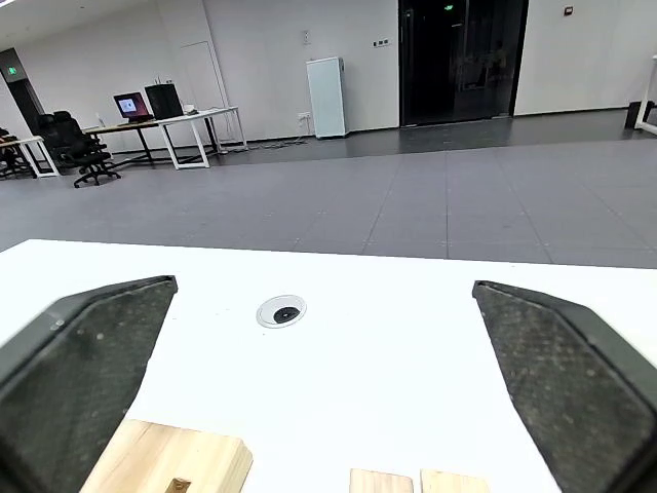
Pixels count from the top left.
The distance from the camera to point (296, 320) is 33.5 cm.
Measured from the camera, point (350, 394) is 24.7 cm away.
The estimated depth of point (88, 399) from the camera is 6.1 cm.
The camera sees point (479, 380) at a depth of 24.7 cm.
